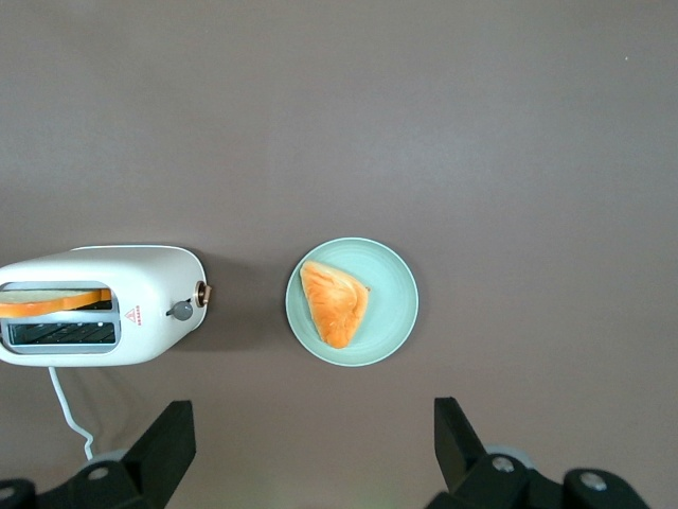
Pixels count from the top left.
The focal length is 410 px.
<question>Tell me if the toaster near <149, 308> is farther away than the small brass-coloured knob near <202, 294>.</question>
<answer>No</answer>
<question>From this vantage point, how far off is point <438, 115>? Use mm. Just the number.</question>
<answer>597</answer>
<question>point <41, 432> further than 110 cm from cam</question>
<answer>No</answer>
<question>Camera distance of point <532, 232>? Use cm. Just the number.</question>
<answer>61.6</answer>
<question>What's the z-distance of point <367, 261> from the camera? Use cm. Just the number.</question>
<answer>61.8</answer>
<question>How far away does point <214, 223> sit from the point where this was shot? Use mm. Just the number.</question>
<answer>621</answer>
